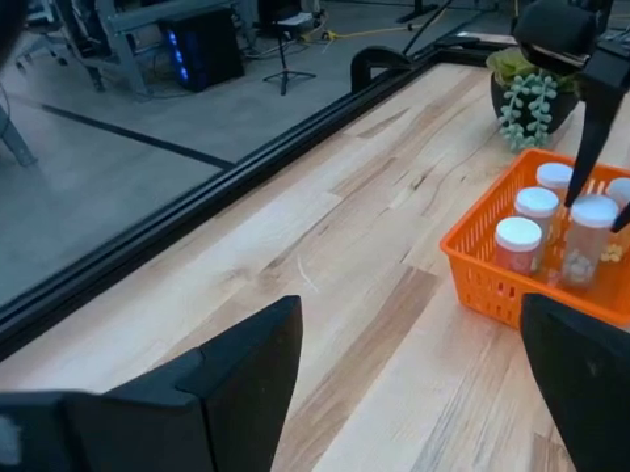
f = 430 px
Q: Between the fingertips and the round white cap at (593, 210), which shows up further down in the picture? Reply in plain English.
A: The fingertips are further down in the picture.
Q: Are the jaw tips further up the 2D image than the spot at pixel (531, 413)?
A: Yes.
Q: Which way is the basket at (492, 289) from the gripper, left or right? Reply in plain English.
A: Measured against the claw, the basket at (492, 289) lies right.
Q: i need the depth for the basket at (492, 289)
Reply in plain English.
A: The distance between the lens and the basket at (492, 289) is 0.256 meters.
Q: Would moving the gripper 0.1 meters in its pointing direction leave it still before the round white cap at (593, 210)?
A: Yes.
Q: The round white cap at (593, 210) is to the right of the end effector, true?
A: Yes.
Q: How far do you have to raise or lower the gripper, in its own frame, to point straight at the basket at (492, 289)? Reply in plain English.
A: In the gripper frame, the vertical correction needed to align with the basket at (492, 289) is 0.059 meters down.
